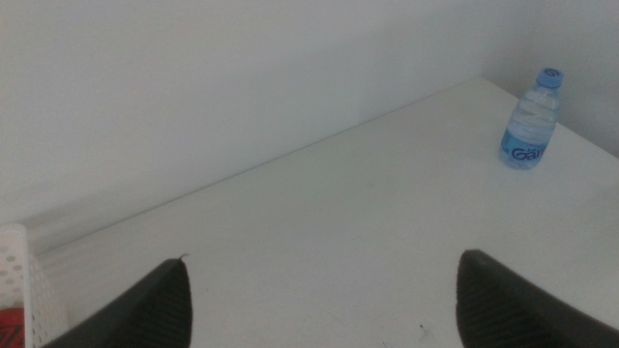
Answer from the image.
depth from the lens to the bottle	64.2 cm
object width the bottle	6.1 cm
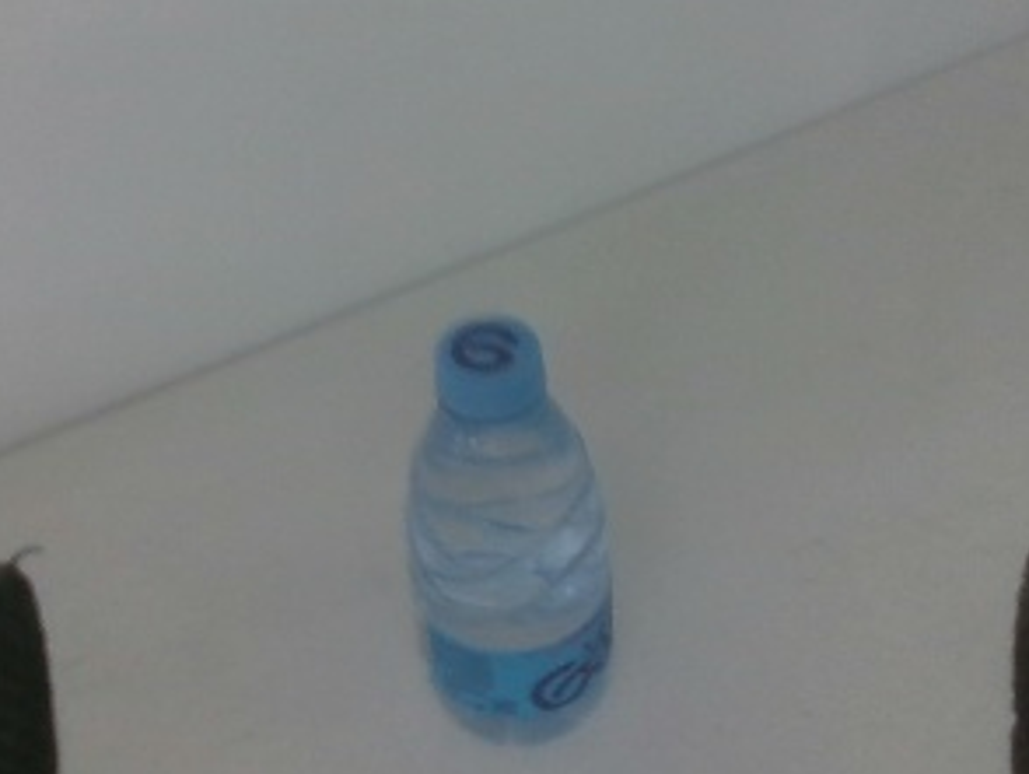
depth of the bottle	46.3 cm
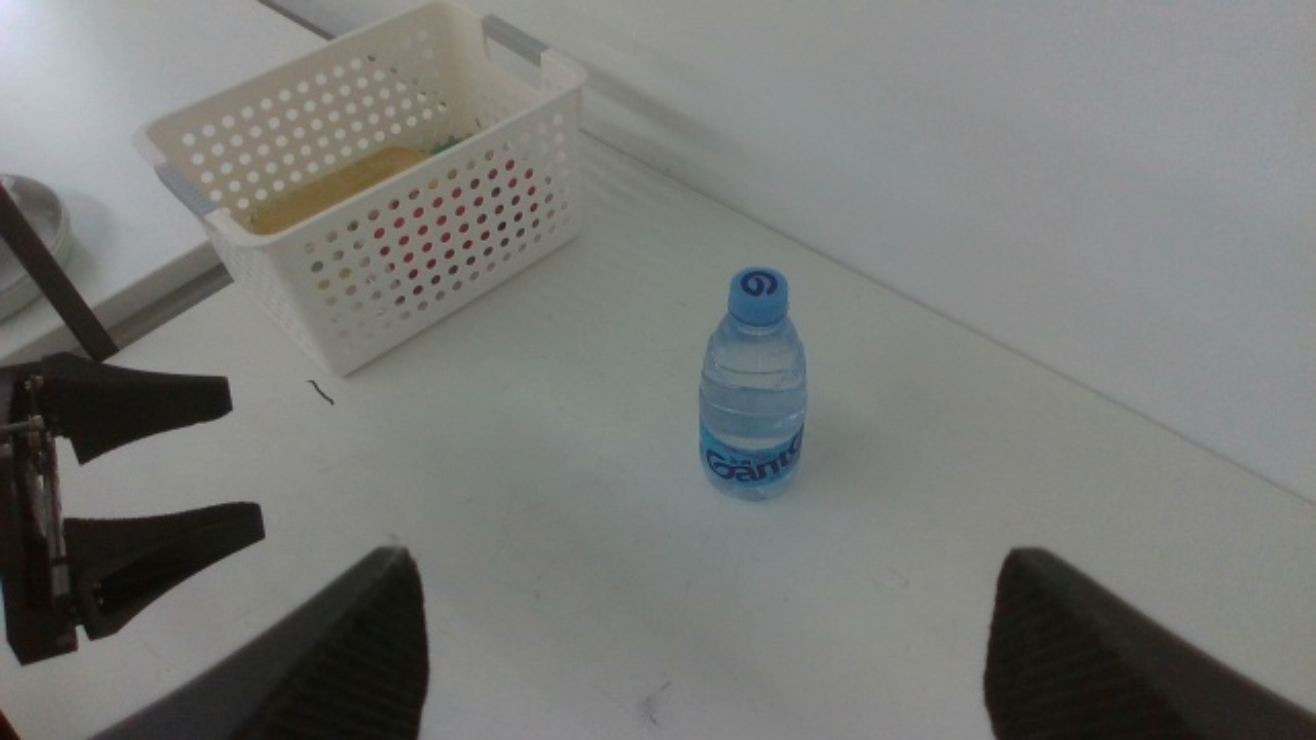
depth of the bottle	51.1 cm
